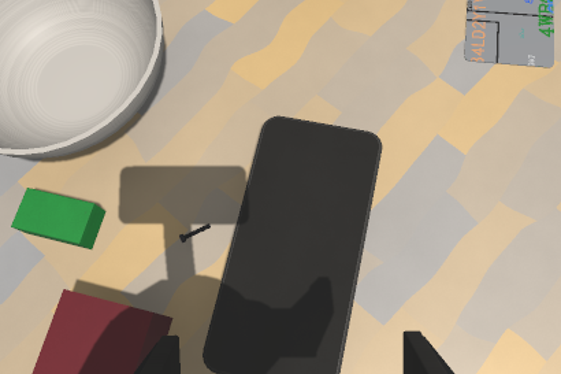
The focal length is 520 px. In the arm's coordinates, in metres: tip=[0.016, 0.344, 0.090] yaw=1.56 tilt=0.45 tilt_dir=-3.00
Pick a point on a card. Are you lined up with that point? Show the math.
Card: pixel (511, 8)
Where the gripper would land: (307, 361)
Error right in the image: about 0.138 m
Error up in the image: about 0.214 m
Image right, in the arm's axes = (cos(yaw), sin(yaw)) = (cos(1.56), sin(1.56)) = (0.011, 1.000)
Image up, in the arm's axes = (-sin(yaw), cos(yaw)) = (-1.000, 0.011)
Move = error right * image right + error up * image up = 0.138 * (0.011, 1.000) + 0.214 * (-1.000, 0.011) = (-0.212, 0.140) m
Target = tip + move = (0.016, 0.344) + (-0.212, 0.140) = (-0.196, 0.484) m
Distance to move = sqrt((-0.212)^2 + 0.140^2) = 0.254 m
Lined up (within 0.02 m)? 0.254 >= 0.02, so no
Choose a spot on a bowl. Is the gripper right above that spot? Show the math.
Bowl: pixel (44, 51)
Where the gripper would land: (307, 361)
Error right in the image: about -0.171 m
Error up in the image: about 0.200 m
Image right, in the arm's axes = (cos(yaw), sin(yaw)) = (cos(1.56), sin(1.56)) = (0.011, 1.000)
Image up, in the arm's axes = (-sin(yaw), cos(yaw)) = (-1.000, 0.011)
Move = error right * image right + error up * image up = -0.171 * (0.011, 1.000) + 0.200 * (-1.000, 0.011) = (-0.202, -0.169) m
Target = tip + move = (0.016, 0.344) + (-0.202, -0.169) = (-0.186, 0.175) m
Distance to move = sqrt((-0.202)^2 + (-0.169)^2) = 0.263 m
Lined up (within 0.02 m)? 0.263 >= 0.02, so no
